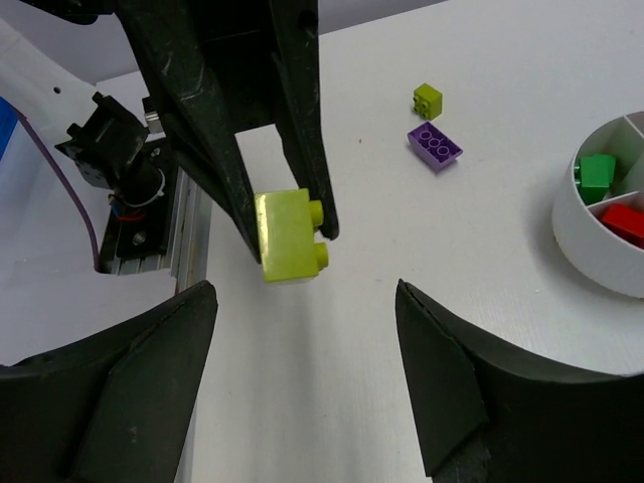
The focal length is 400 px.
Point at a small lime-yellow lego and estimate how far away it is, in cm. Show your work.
Pixel: (428, 99)
Opposite edges: (414, 102), (442, 102)
Apparent span = 442 - 414 = 28 px
Physical span: about 3.5 cm
Distance from the camera = focal length * physical span / apparent span = 400 * 3.5 / 28 = 50.0 cm
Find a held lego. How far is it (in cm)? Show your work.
Pixel: (287, 236)
Opposite edges: (286, 191), (297, 278)
Apparent span = sqrt((297 - 286)^2 + (278 - 191)^2) = 88 px
Physical span: about 3.1 cm
Distance from the camera = focal length * physical span / apparent span = 400 * 3.1 / 88 = 14.1 cm
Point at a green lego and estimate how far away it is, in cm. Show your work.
Pixel: (597, 177)
Opposite edges: (595, 154), (595, 202)
Apparent span = 202 - 154 = 48 px
Physical span: about 4.1 cm
Distance from the camera = focal length * physical span / apparent span = 400 * 4.1 / 48 = 34.2 cm
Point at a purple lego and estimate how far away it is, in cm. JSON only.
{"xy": [435, 144], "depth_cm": 46.7}
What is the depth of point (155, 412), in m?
0.096
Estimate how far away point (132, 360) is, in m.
0.084
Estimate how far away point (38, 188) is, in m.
0.631
